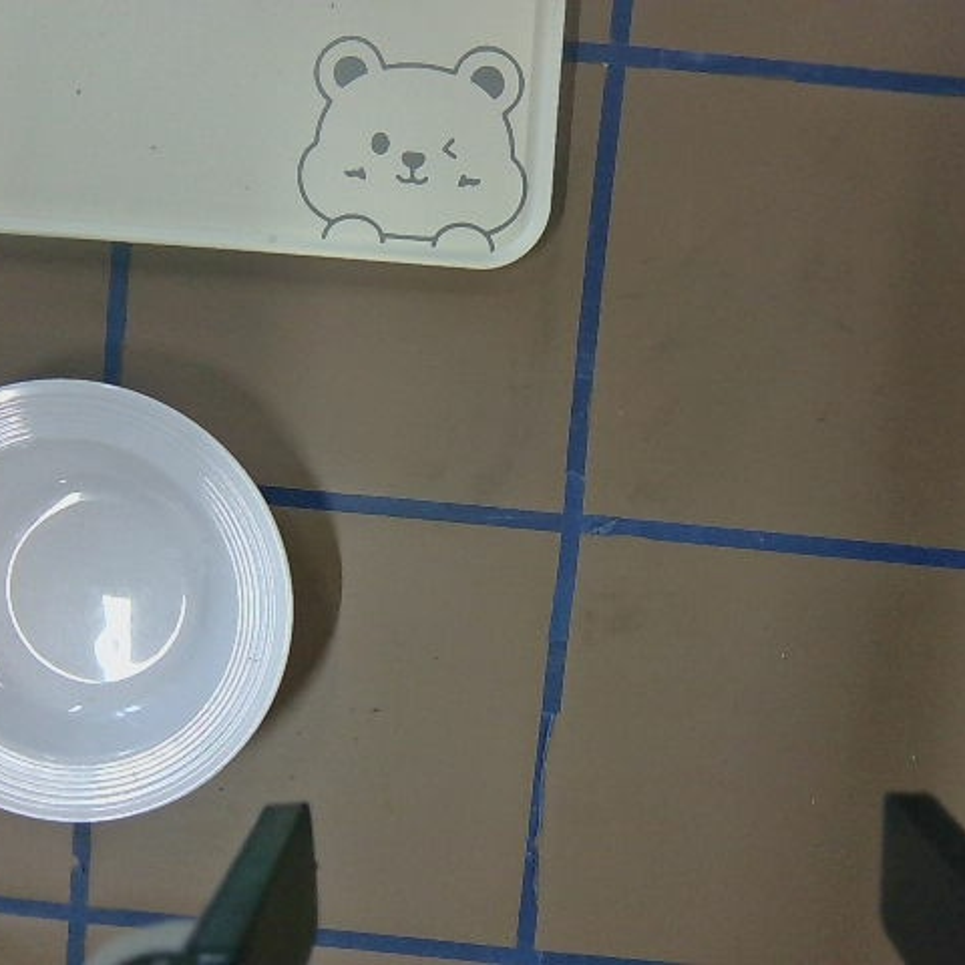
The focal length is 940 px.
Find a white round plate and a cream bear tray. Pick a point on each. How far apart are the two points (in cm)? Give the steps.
White round plate: at (83, 577), depth ≈ 49.1 cm
Cream bear tray: at (346, 129), depth ≈ 47.5 cm
Difference across the image ≈ 27.0 cm
Depth difference = 49.1 − 47.5 = 1.6 cm
Distance = √(difference across the image² + depth difference²) = √(27.0² + 1.6²) = 27.0 cm
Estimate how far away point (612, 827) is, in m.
0.503
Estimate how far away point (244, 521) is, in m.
0.463
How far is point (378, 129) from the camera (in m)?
0.475
